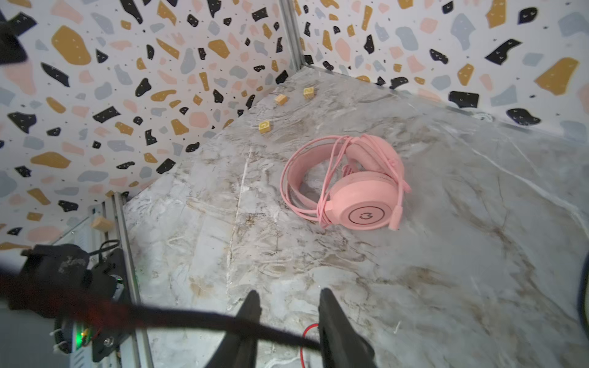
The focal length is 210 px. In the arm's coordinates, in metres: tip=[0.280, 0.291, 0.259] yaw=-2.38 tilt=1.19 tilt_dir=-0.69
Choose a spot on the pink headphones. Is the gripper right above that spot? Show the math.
Pink headphones: pixel (365, 202)
Going straight down, the gripper lands at: (340, 345)
Gap right in the picture ≈ 0.065 m
Gap up in the picture ≈ 0.138 m
Picture right, in the arm's axes = (cos(yaw), sin(yaw)) = (cos(-2.38), sin(-2.38)) = (-0.724, -0.690)
Picture up, in the arm's axes = (-sin(yaw), cos(yaw)) = (0.690, -0.724)
Move = gap right * picture right + gap up * picture up = 0.065 * (-0.724, -0.690) + 0.138 * (0.690, -0.724) = (0.048, -0.145) m
Goal = tip + move = (0.280, 0.291) + (0.048, -0.145) = (0.328, 0.146) m
Length of the move = sqrt(0.048^2 + (-0.145)^2) = 0.153 m
Lined up (within 0.02 m)? 0.153 >= 0.02, so no
